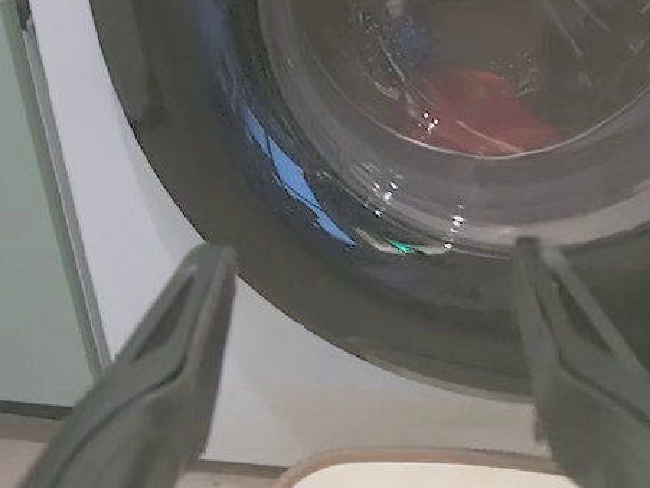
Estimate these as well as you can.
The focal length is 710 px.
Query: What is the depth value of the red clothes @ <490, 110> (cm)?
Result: 46.5 centimetres
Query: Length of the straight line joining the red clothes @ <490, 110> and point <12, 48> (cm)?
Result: 31.9 centimetres
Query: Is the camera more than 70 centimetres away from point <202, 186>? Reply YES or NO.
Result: NO
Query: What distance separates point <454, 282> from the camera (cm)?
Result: 48.8 centimetres
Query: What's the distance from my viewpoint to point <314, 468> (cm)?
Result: 54.7 centimetres
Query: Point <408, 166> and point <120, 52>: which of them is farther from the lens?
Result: point <408, 166>
